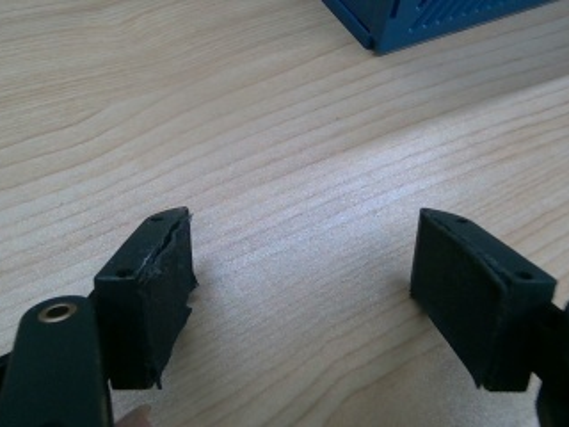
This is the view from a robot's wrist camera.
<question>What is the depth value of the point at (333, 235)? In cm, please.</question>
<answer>11.6 centimeters</answer>
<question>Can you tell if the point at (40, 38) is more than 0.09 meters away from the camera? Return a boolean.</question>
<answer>true</answer>
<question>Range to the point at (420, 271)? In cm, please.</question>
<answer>9.2 centimeters</answer>
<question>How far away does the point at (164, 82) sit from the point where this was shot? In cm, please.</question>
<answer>14.6 centimeters</answer>
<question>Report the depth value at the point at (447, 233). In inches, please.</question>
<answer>3.2 inches</answer>
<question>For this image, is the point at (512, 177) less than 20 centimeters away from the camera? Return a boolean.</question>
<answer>true</answer>
